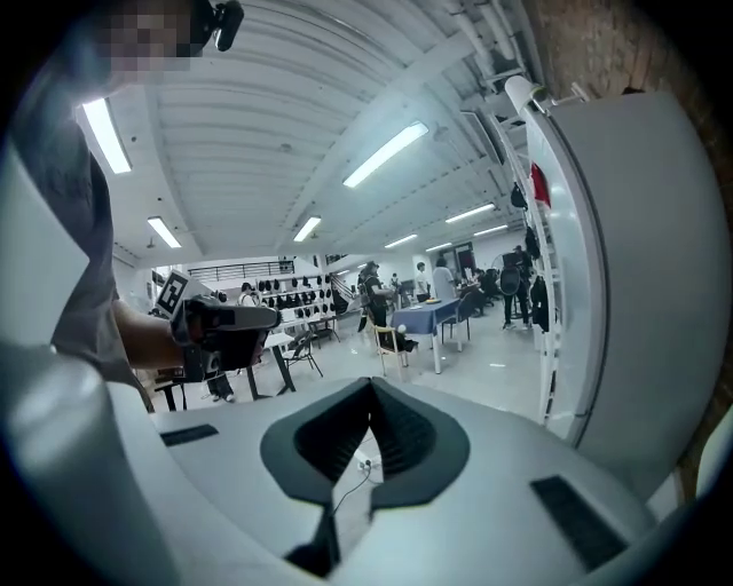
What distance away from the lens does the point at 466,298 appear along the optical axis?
7.666ft

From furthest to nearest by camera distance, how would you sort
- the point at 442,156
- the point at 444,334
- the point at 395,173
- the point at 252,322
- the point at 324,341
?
the point at 324,341 > the point at 444,334 > the point at 395,173 > the point at 442,156 > the point at 252,322

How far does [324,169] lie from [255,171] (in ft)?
3.012

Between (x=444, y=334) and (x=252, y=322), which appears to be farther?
(x=444, y=334)

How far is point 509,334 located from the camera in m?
2.374

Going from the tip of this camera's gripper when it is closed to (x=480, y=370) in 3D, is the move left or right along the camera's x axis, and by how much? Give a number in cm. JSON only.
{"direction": "right", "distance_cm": 125.7}

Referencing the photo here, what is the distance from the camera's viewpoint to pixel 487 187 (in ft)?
9.521

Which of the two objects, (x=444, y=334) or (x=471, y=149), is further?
(x=444, y=334)

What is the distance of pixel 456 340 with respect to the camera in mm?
2734

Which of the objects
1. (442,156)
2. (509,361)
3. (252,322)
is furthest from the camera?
(442,156)

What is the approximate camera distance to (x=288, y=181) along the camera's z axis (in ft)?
6.947

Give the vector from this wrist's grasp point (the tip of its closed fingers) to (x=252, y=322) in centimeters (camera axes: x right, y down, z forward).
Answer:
(-14.3, -2.0, 8.6)

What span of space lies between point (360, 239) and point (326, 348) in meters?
2.937

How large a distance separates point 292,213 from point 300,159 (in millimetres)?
1306

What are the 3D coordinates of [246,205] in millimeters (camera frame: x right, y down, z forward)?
(-2095, -1532, 2350)

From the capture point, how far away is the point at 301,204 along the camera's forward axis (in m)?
2.582

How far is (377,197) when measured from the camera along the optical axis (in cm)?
308.5

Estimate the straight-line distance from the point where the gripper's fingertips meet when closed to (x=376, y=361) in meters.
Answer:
2.678

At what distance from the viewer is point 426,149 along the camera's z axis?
1.891 m

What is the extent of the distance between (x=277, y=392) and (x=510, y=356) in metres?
3.058

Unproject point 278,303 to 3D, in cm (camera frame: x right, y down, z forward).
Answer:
(-235.6, 19.9, 411.0)

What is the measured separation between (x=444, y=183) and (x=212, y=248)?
5.561 m

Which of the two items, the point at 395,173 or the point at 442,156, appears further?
the point at 395,173

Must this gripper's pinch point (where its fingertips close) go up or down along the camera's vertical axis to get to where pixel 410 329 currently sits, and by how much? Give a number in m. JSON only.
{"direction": "down", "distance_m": 0.320}

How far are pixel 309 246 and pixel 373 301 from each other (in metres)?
2.955

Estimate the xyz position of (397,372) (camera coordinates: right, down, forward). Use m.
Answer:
(0.345, 0.981, 2.095)

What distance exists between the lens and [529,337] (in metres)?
2.053
